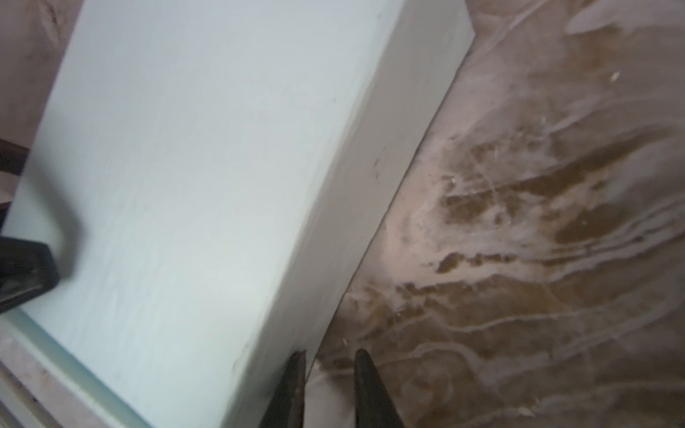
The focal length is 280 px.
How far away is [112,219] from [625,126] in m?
0.162

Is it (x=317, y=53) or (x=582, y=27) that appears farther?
(x=582, y=27)

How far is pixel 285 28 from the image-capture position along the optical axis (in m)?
0.071

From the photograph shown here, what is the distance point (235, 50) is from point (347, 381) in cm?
11.1

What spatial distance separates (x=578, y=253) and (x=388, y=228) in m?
0.059

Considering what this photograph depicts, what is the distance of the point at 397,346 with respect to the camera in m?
0.102

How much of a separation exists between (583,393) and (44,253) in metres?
0.168

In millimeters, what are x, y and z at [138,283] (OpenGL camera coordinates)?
(-61, -19, -80)

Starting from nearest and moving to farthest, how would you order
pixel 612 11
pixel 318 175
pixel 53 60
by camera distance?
pixel 318 175 < pixel 612 11 < pixel 53 60

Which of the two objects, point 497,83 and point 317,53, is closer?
point 317,53

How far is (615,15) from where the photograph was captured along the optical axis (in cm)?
9.1

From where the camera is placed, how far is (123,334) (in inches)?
3.17

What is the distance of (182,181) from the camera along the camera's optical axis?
0.255 feet

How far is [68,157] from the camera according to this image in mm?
88

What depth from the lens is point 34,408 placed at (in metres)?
0.143

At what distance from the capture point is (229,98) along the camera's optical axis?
75mm

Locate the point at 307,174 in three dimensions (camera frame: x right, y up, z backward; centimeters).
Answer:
(-0.9, 0.9, -6.9)

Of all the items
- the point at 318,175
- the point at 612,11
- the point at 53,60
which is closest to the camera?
the point at 318,175

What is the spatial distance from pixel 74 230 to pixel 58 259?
1.2 centimetres

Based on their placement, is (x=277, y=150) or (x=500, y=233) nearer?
(x=277, y=150)

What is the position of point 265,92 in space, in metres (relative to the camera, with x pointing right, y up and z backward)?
(-0.021, 0.030, -0.072)

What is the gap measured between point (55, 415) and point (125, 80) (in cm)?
16.8

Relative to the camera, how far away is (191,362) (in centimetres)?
7.5
